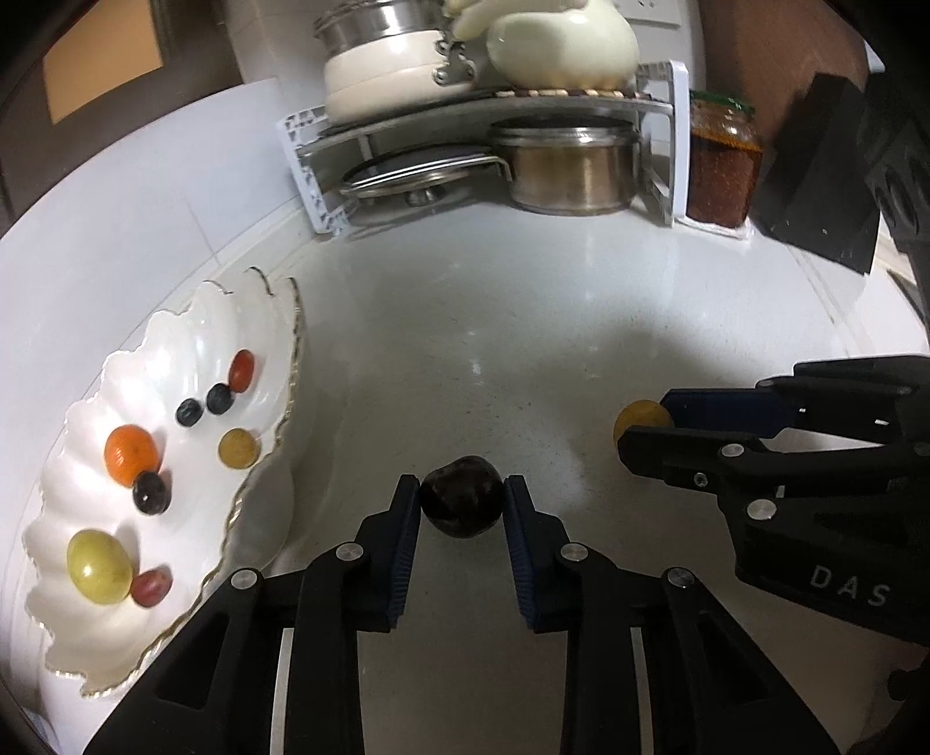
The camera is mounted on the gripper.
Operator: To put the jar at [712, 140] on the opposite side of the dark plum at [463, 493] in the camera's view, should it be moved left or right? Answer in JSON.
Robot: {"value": "left"}
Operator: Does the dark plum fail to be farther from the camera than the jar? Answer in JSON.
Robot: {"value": "yes"}
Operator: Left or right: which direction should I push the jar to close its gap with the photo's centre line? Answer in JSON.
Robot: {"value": "left"}
